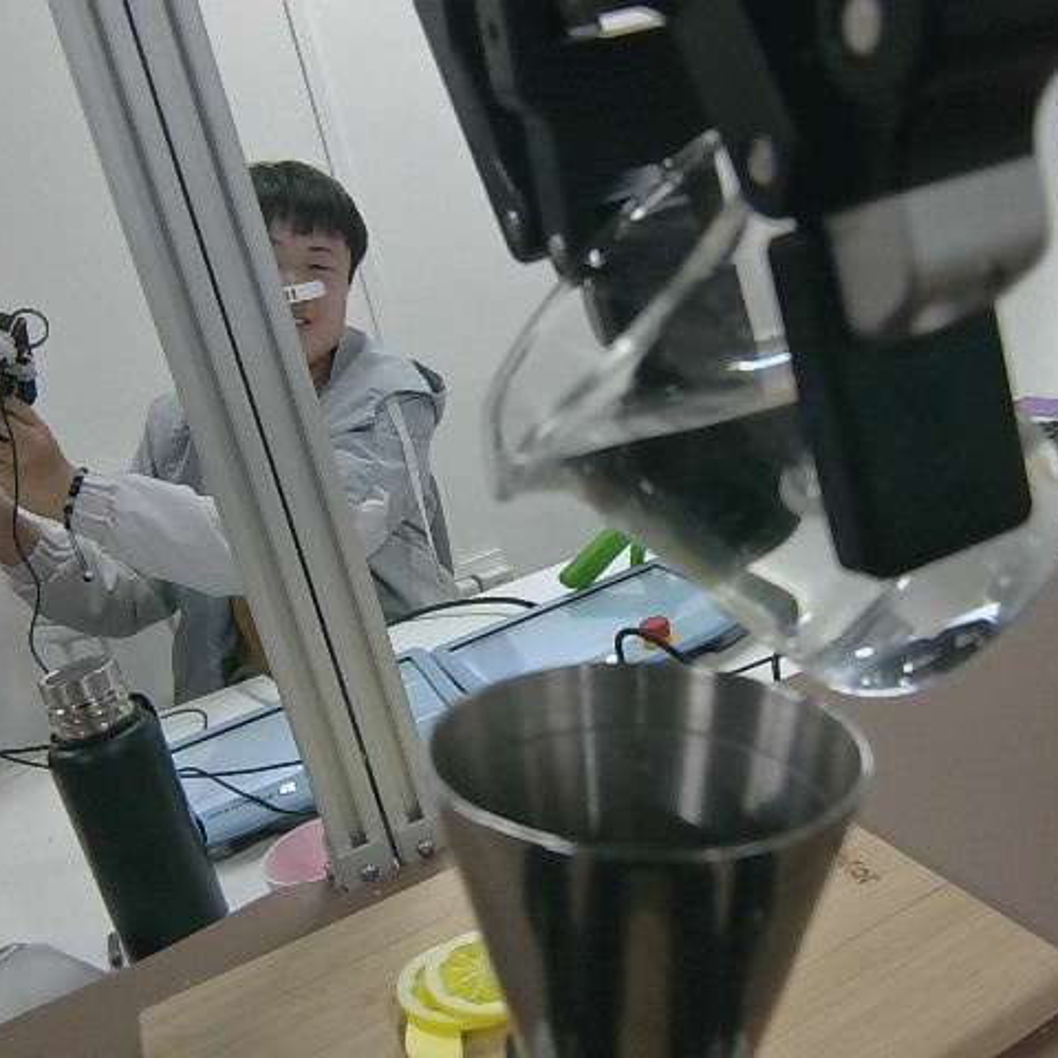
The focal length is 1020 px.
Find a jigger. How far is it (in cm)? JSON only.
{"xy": [646, 816], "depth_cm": 21.5}
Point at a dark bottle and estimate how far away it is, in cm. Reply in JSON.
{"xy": [109, 759], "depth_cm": 64.6}
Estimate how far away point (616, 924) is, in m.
0.195
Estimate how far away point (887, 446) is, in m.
0.097
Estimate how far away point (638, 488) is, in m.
0.126
